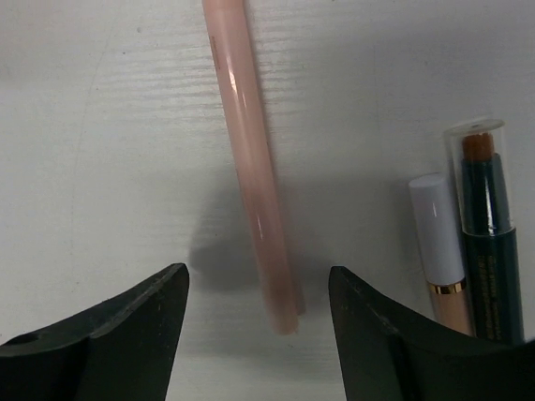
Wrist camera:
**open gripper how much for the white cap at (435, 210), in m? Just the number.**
0.014

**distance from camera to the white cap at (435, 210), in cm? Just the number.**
13.0

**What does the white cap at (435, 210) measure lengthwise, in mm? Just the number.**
41

